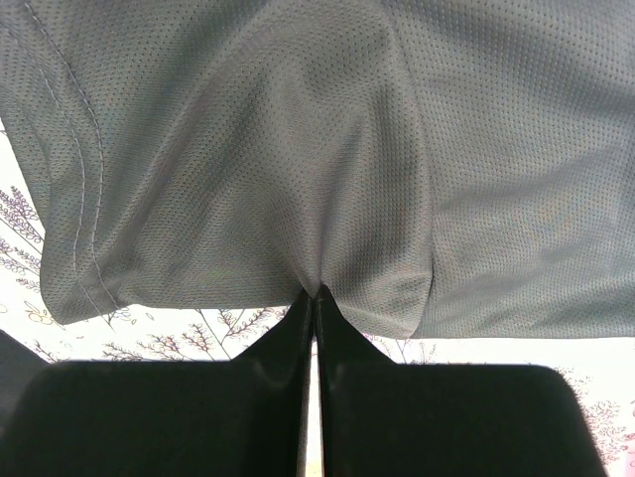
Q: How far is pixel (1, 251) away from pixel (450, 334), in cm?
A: Looks like 17.1 centimeters.
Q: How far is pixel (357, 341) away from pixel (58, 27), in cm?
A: Looks like 10.0 centimeters.
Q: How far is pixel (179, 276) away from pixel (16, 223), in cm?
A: Looks like 5.5 centimeters.
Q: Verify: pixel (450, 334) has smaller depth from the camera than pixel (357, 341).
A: nope
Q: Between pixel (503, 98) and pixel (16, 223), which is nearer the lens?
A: Pixel (503, 98), by the look of it.
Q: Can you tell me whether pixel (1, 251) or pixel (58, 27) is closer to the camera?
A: Pixel (58, 27), I think.
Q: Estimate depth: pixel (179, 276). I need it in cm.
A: Its depth is about 13.5 centimeters.
